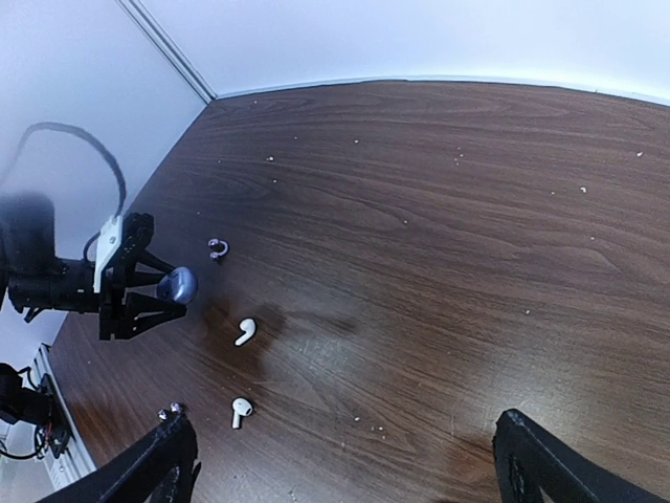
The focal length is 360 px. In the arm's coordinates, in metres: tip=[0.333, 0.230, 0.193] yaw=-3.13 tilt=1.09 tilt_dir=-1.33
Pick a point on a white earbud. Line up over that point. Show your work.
White earbud: at (243, 408)
Spot straight below the gripper: (446, 453)
Offset right in the image ~ -0.181 m
Offset up in the image ~ 0.049 m
Image right, in the arm's axes = (cos(yaw), sin(yaw)) = (cos(-3.13), sin(-3.13)) = (-1.000, -0.012)
Image up, in the arm's axes = (-sin(yaw), cos(yaw)) = (0.012, -1.000)
Move = offset right * image right + offset up * image up = -0.181 * (-1.000, -0.012) + 0.049 * (0.012, -1.000) = (0.182, -0.047) m
New position = tip + move = (0.333, 0.230) + (0.182, -0.047) = (0.515, 0.183) m
Distance to move = sqrt(0.182**2 + (-0.047)**2) = 0.188 m
Lined up to begin with (within 0.02 m)? 0.188 >= 0.02, so no
